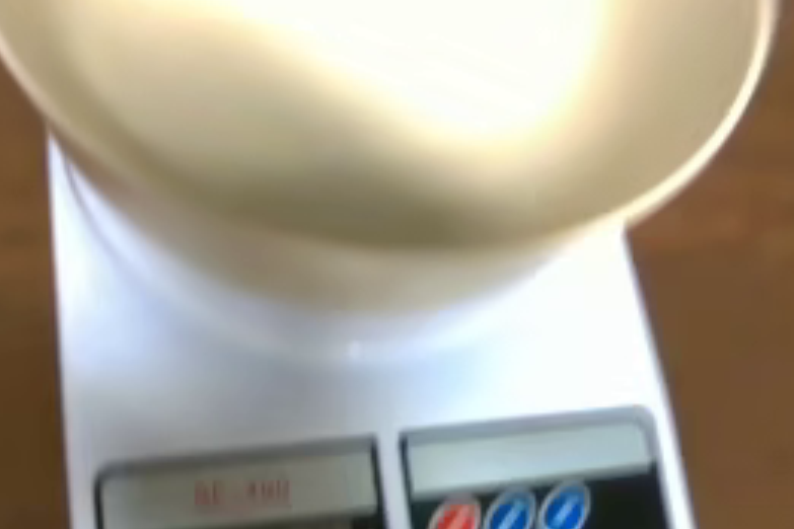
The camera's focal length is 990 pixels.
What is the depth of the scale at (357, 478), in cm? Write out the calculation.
Real span ~ 15.1 cm
Opposite edges: (67, 445), (664, 397)
Apparent span = sqrt((664 - 67)**2 + (445 - 397)**2) = 599 px
Distance = focal length * real span / apparent span = 990 * 15.1 / 599 = 25.0 cm
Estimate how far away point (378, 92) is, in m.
0.26
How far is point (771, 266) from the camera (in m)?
0.30
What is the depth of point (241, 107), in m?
0.25
